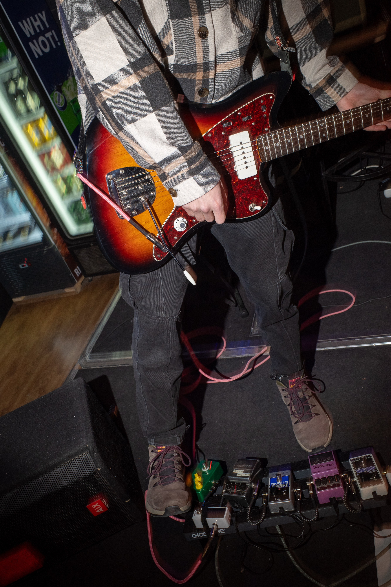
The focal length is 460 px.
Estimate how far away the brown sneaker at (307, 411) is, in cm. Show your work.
Opposite edges: (293, 373), (321, 449)
Actual size across the line of sight ≈ 26.0 cm
Size in pixels = √((321 − 293)² + (449 − 373)²) = 81 px
Depth = focal length × actual size ÷ size in pixels = 460 × 26.0 ÷ 81 = 147.7 cm
